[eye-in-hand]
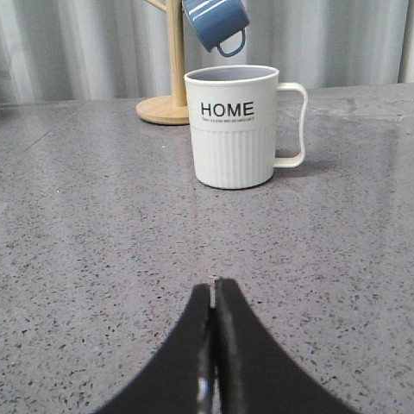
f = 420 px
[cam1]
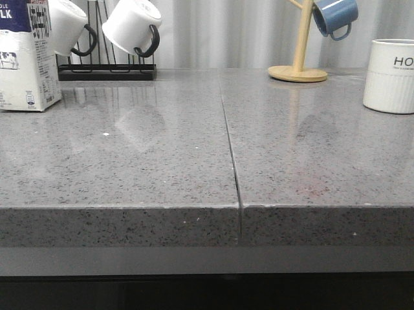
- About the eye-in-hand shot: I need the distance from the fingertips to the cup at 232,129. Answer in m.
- Approx. 0.261 m.
